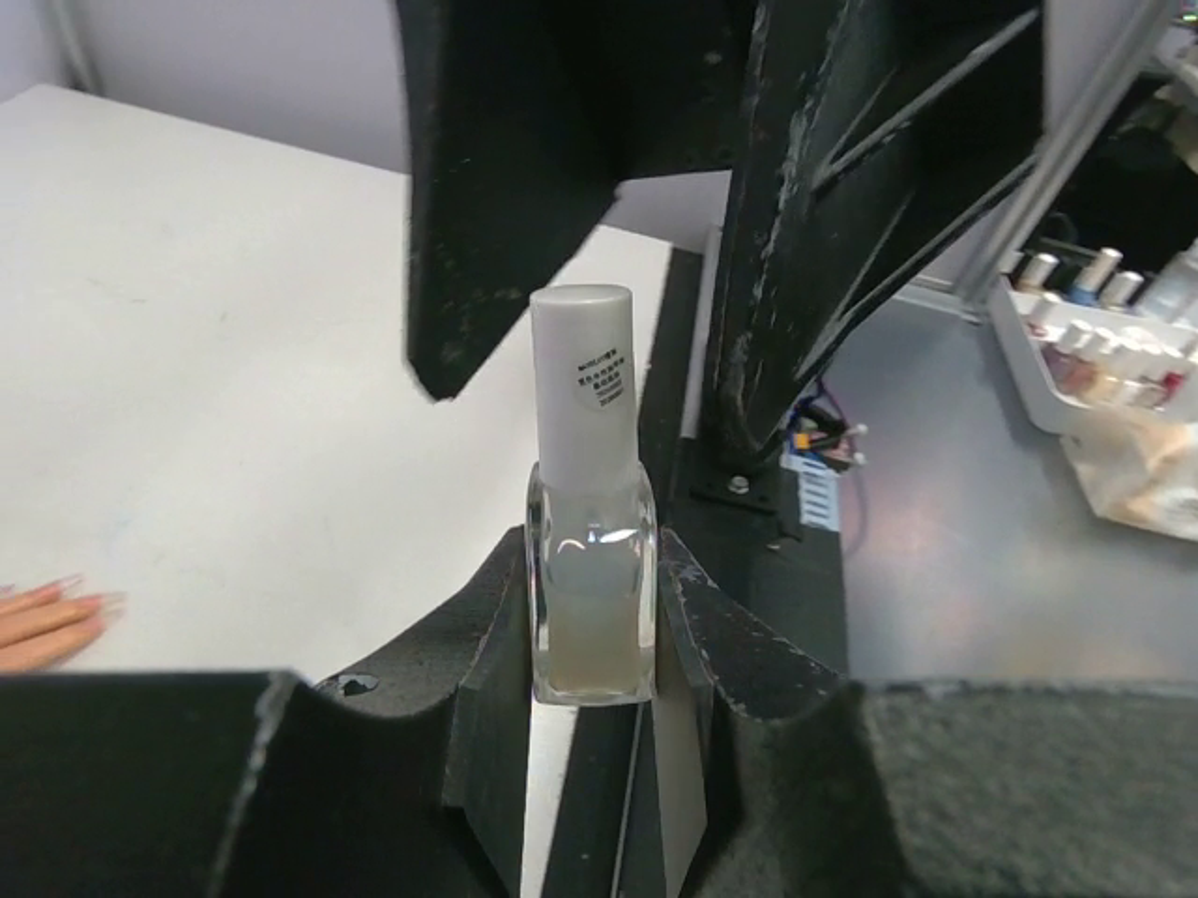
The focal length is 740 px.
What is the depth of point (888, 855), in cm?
3.6
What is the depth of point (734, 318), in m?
0.10
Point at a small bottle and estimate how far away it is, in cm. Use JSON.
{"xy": [1082, 294], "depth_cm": 78.0}
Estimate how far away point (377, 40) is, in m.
0.73
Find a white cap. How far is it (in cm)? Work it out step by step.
Pixel: (581, 322)
Opposite edges: (580, 285), (589, 492)
Span in the image = sqrt((589 - 580)**2 + (492 - 285)**2) = 207 px
Actual span ~ 3.2 cm
Distance = focal length * actual span / span in the image = 740 * 3.2 / 207 = 11.4 cm
